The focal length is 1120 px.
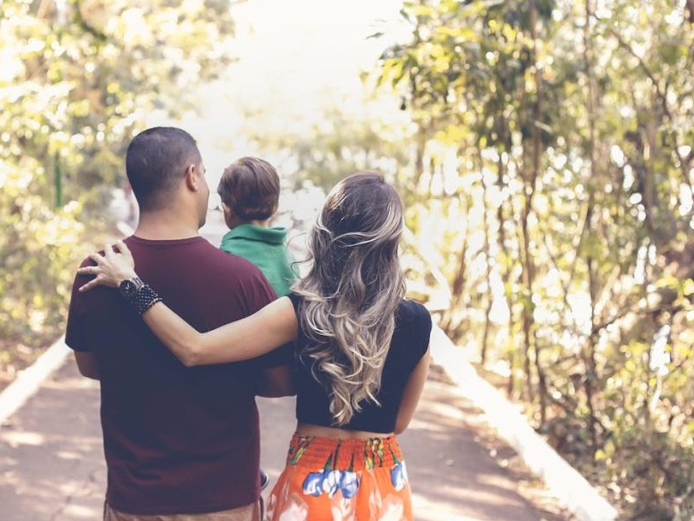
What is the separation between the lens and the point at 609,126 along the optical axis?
9212mm

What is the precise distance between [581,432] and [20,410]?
5043 millimetres

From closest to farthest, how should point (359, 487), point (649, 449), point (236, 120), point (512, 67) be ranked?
point (359, 487)
point (649, 449)
point (512, 67)
point (236, 120)

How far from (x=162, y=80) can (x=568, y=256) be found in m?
12.1

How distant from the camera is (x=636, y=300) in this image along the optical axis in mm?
9461

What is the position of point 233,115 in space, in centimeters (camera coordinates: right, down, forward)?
(-299, -381, 2922)

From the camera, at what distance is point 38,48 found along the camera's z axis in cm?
1247

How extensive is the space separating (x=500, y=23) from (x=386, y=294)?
633 cm

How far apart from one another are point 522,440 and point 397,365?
6.08 m

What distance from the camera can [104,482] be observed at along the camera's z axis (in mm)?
8014

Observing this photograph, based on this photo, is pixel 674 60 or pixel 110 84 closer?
pixel 674 60

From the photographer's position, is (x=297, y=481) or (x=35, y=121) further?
(x=35, y=121)

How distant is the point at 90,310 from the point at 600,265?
658 centimetres

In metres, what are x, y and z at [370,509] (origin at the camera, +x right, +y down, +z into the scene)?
(0.07, 0.72, 3.32)

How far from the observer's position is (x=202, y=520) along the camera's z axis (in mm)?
3297

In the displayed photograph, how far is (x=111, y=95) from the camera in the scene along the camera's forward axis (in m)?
18.7

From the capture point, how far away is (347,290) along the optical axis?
3.23m

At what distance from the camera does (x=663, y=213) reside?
8885 mm

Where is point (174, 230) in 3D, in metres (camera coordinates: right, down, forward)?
(-0.51, -0.09, 3.28)

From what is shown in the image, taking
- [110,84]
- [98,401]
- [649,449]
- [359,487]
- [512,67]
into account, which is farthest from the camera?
[110,84]

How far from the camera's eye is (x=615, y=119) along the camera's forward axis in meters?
9.24

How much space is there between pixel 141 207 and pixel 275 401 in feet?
27.2

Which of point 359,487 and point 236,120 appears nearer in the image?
point 359,487
